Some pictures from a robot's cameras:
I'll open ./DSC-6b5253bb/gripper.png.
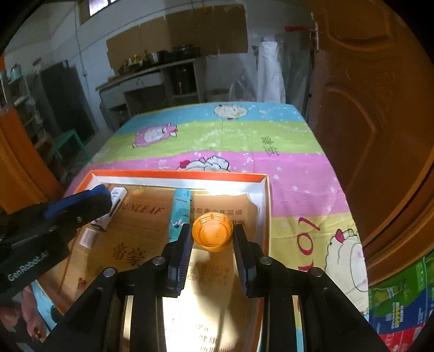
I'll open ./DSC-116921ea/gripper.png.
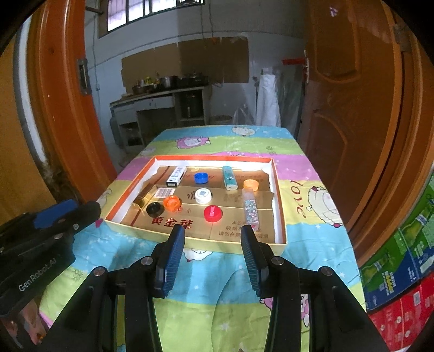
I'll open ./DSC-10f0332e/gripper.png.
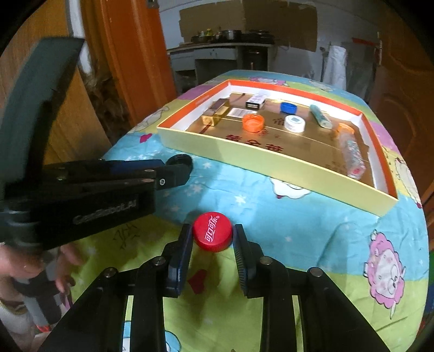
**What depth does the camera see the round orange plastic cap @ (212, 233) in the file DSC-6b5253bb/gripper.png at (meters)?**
0.12 meters

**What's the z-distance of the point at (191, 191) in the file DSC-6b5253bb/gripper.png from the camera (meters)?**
0.22 meters

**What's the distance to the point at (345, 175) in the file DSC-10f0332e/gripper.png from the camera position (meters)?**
0.16 meters

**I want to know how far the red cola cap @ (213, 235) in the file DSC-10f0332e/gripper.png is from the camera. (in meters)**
0.12 meters

